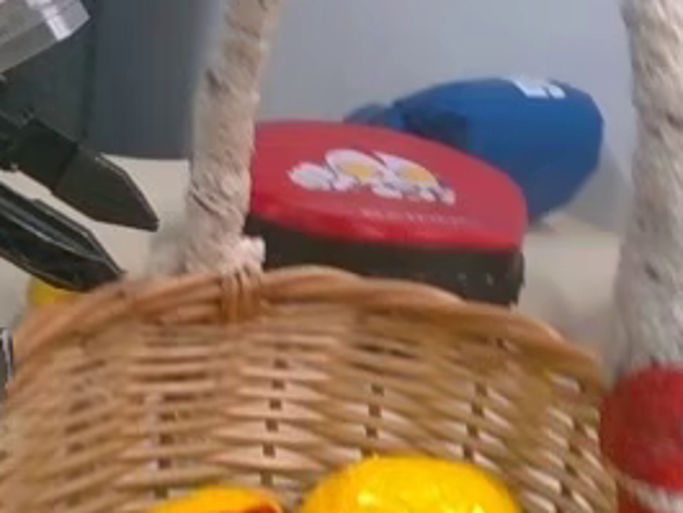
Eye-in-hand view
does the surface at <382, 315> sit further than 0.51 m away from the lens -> No
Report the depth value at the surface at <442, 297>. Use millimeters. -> 315 mm or so.
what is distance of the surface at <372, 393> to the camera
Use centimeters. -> 32.8 cm from the camera.
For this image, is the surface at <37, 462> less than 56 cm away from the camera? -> Yes
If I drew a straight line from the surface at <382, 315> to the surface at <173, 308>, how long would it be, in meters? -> Roughly 0.066 m.
